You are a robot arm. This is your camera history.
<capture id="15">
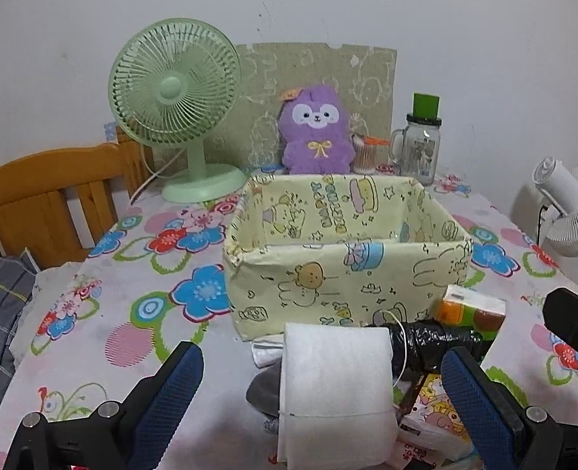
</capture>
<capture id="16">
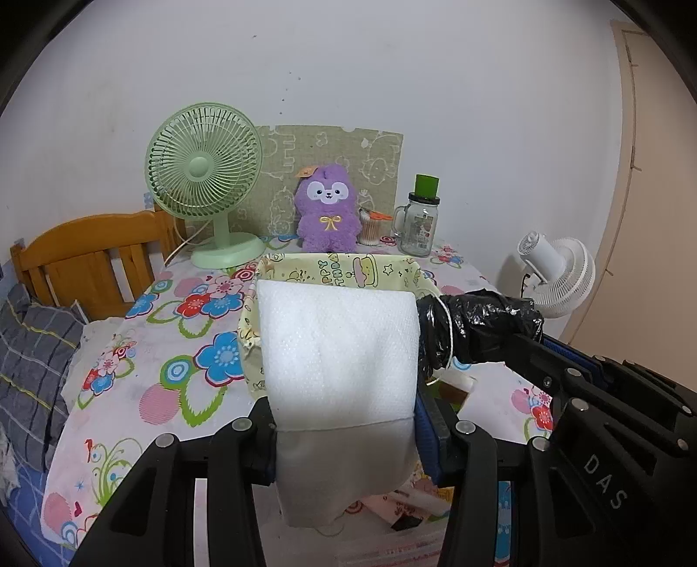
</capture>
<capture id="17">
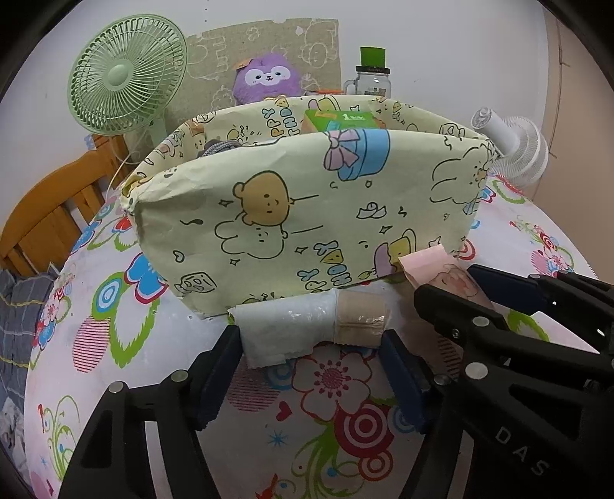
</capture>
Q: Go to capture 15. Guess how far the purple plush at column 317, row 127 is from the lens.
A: 568 millimeters
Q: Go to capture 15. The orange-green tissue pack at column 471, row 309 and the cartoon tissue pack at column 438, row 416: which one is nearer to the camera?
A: the cartoon tissue pack
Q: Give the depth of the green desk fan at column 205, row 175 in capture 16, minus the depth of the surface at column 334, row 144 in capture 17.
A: 279 millimeters
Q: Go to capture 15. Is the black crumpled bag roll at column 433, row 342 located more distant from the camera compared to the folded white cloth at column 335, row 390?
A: yes
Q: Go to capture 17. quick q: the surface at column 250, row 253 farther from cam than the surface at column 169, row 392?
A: yes
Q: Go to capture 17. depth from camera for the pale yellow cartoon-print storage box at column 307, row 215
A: 96 millimeters
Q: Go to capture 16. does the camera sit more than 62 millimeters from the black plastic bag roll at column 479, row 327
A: yes
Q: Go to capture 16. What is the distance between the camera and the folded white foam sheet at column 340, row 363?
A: 87 millimeters
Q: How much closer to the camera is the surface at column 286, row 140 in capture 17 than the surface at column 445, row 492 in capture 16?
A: 80 millimeters
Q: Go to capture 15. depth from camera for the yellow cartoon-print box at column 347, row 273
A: 223 millimeters
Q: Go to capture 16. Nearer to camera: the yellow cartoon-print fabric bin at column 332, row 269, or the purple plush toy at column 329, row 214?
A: the yellow cartoon-print fabric bin
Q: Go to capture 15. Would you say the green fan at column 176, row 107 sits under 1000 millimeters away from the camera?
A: yes
